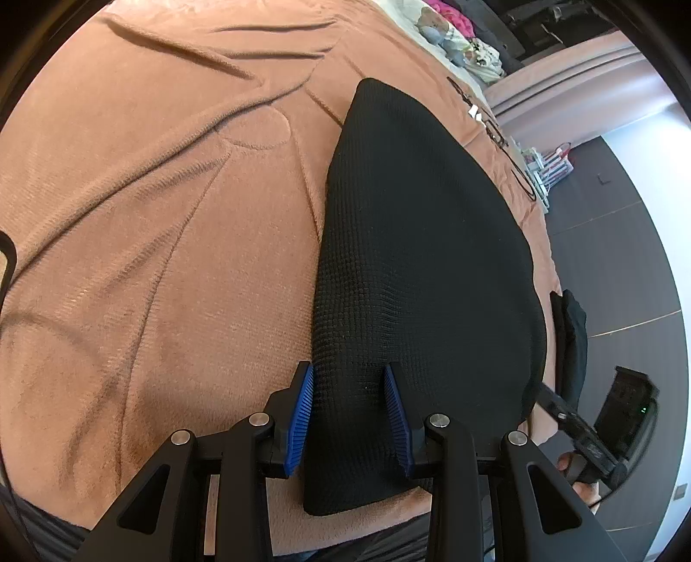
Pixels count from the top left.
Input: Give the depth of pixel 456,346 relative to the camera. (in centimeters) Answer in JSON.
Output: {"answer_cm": 16.8}
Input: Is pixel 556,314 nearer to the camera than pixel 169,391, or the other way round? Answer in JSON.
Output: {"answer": "pixel 169,391"}
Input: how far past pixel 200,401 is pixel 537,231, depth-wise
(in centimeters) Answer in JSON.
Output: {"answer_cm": 43.9}
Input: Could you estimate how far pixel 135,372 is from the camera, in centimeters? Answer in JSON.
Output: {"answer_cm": 7.6}
